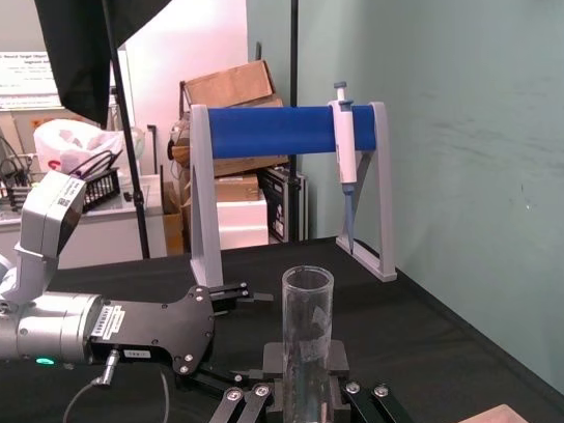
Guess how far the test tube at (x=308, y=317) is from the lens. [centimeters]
14.5
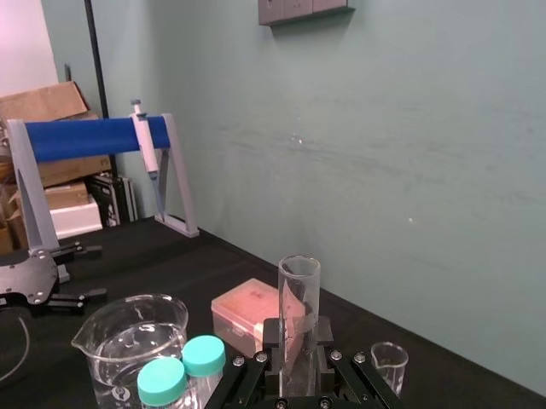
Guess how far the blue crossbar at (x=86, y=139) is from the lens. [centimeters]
62.6
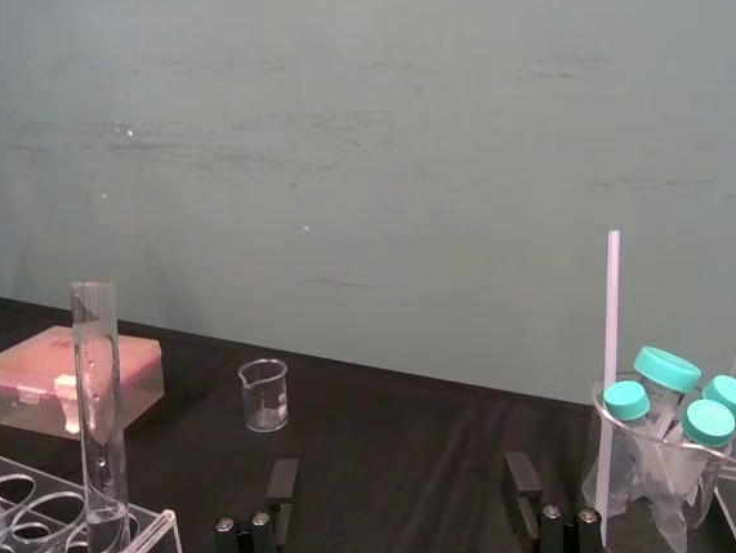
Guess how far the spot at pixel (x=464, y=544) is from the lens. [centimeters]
31.2
